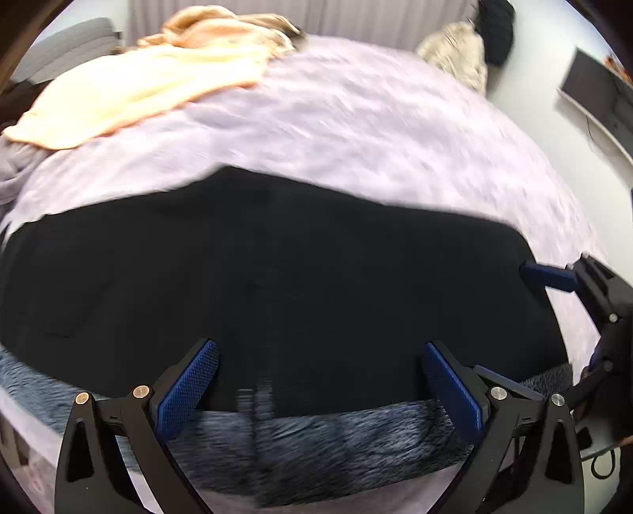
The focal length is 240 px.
Question: Of the black pants at pixel column 277, row 285 and the spot at column 289, row 440, which is a longer way from the camera?
Answer: The black pants at pixel column 277, row 285

Question: depth of the lavender bedspread at pixel column 376, row 131
Answer: 29.2 centimetres

Question: Please report the distance between the lens and the grey-blue fuzzy blanket at pixel column 317, row 447.
Answer: 9.0 centimetres

